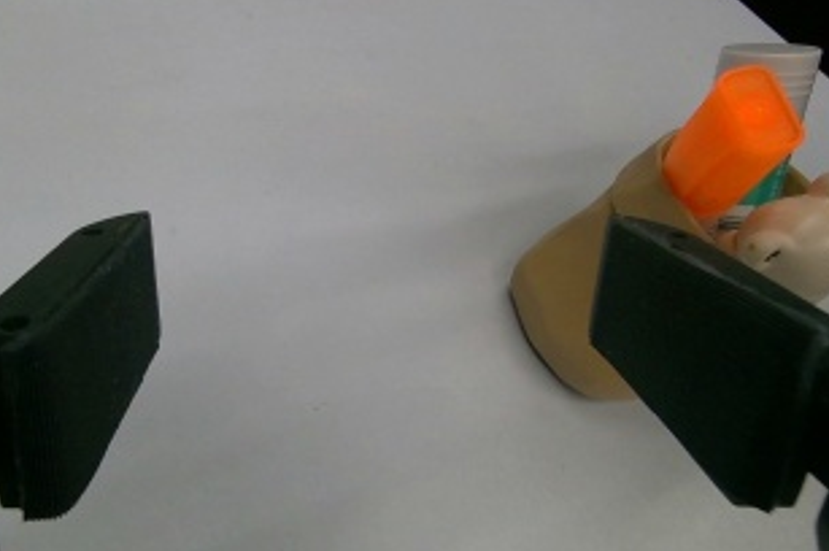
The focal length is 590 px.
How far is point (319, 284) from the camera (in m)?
0.213
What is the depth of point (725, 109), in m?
0.144
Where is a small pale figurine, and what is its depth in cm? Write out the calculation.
Position in the image: (800, 236)
Opposite edges: (778, 200), (825, 294)
Size in pixels = √((825 − 778)² + (294 − 200)²) = 105 px
Actual size ≈ 2.6 cm
Distance = focal length × actual size / size in pixels = 590 × 2.6 / 105 = 14.6 cm
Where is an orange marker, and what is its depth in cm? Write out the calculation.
Position in the image: (741, 133)
Opposite edges: (675, 194), (782, 87)
Size in pixels = √((782 − 675)² + (194 − 87)²) = 151 px
Actual size ≈ 3.8 cm
Distance = focal length × actual size / size in pixels = 590 × 3.8 / 151 = 14.8 cm
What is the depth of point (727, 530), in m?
0.203
